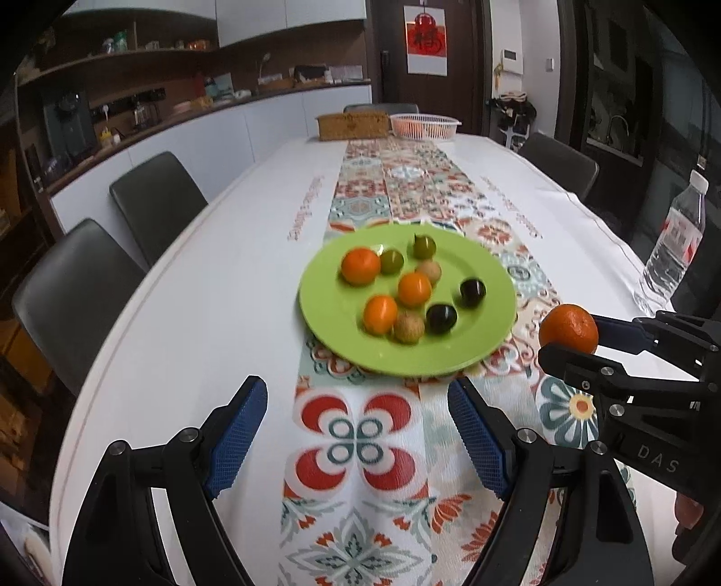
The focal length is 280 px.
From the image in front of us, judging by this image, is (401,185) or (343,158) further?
(343,158)

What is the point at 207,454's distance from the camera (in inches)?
2.66

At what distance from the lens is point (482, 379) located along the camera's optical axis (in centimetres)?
20.9

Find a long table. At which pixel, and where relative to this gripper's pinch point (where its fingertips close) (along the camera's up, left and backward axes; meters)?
[216,288], offset (0.057, 0.178, -0.189)

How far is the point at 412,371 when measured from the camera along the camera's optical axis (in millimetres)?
199

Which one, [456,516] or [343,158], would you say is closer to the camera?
[456,516]

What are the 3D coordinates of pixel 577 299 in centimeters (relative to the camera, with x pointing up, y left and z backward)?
(0.9, -27.2, -26.4)

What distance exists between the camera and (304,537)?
13.3cm

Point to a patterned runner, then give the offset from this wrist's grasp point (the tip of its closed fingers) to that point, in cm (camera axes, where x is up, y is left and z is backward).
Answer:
(360, 432), offset (-5.8, -0.3, -5.8)

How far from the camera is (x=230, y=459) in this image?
0.251 feet

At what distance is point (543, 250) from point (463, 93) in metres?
2.270

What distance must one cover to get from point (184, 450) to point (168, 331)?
10.51 inches

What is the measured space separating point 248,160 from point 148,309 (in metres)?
1.702

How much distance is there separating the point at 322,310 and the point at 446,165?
0.567 metres

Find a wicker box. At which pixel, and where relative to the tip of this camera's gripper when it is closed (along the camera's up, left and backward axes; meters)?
[353,126], offset (0.673, 0.014, -0.705)

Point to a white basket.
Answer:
[423, 125]

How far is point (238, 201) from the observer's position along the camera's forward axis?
526 mm

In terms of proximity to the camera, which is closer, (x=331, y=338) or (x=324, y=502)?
(x=324, y=502)

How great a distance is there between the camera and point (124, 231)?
2.171ft

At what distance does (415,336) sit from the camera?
0.725ft

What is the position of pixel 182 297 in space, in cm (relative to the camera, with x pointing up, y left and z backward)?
(1.1, 23.1, -31.3)
